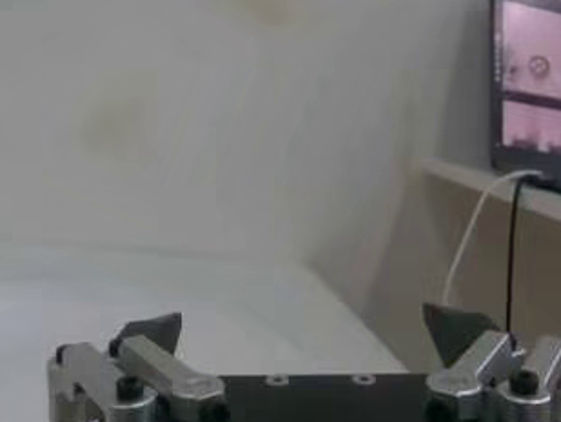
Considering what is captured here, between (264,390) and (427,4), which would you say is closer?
(264,390)

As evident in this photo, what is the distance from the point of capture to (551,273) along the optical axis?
830mm

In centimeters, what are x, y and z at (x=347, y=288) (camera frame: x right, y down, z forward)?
(8.8, 10.1, 80.0)

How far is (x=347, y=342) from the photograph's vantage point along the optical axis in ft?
1.828

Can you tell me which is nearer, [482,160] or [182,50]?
[182,50]

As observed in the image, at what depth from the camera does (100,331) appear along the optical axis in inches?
18.41

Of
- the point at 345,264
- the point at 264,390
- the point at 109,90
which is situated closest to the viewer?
the point at 264,390

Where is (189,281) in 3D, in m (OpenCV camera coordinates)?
(-0.096, 0.073, 0.642)

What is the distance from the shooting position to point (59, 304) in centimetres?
48.4

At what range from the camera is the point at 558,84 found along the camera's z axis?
750mm

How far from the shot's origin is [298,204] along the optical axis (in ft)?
2.477

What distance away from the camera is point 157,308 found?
524mm

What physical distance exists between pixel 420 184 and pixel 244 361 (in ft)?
1.398

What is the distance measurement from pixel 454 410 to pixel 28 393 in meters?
0.302

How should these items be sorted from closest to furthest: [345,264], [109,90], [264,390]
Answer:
[264,390] < [109,90] < [345,264]

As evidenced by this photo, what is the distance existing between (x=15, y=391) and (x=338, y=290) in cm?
48.5

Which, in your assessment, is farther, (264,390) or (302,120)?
(302,120)

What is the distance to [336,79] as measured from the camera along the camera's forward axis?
0.734m

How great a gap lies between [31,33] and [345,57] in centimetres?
35.9

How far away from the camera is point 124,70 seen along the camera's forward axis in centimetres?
65.6

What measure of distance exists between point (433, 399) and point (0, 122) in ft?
1.959

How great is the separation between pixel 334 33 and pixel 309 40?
0.034m

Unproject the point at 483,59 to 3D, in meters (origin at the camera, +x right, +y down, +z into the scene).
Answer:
(0.272, -0.203, 0.794)
